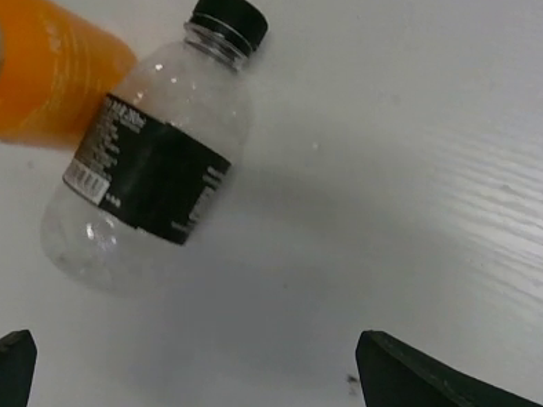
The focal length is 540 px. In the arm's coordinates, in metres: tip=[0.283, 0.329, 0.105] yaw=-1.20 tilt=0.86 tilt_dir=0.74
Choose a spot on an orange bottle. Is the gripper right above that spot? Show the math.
Orange bottle: at (18, 65)
Going straight down, the gripper lands at: (291, 295)
Error right in the image ≈ -0.081 m
Error up in the image ≈ 0.093 m
Image right, in the arm's axes = (cos(yaw), sin(yaw)) = (cos(-1.20), sin(-1.20)) = (0.362, -0.932)
Image up, in the arm's axes = (-sin(yaw), cos(yaw)) = (0.932, 0.362)
Move = error right × image right + error up × image up = -0.081 × (0.362, -0.932) + 0.093 × (0.932, 0.362) = (0.057, 0.109) m
Goal = tip + move = (0.283, 0.329) + (0.057, 0.109) = (0.340, 0.438) m
Distance to move = √(0.057² + 0.109²) = 0.123 m
Lined up (within 0.02 m)? 0.123 ≥ 0.02, so no
